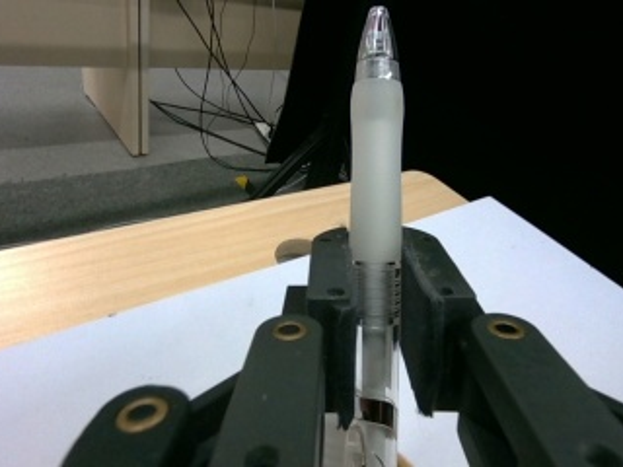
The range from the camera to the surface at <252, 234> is 36 cm.
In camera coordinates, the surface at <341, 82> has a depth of 119 cm.
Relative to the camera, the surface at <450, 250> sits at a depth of 37 cm.
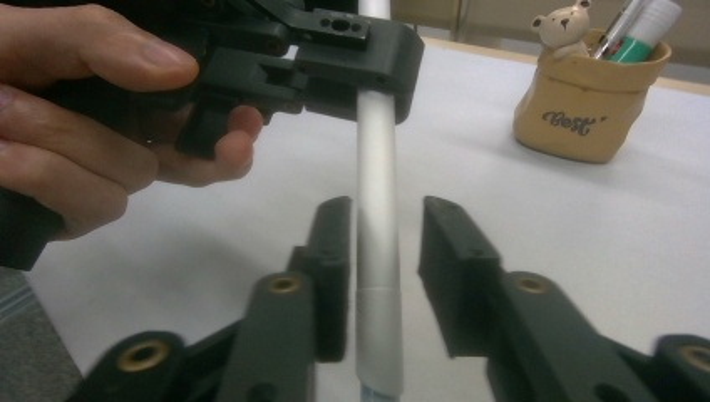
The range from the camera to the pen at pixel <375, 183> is 11 cm.
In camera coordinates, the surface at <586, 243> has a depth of 21 cm.
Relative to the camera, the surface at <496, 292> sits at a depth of 7 cm.
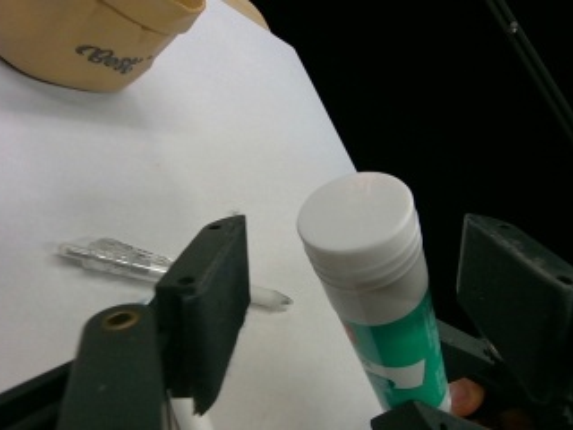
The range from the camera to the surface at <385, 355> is 10 cm.
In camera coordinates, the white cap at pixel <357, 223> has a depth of 8 cm.
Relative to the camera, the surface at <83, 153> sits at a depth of 21 cm.
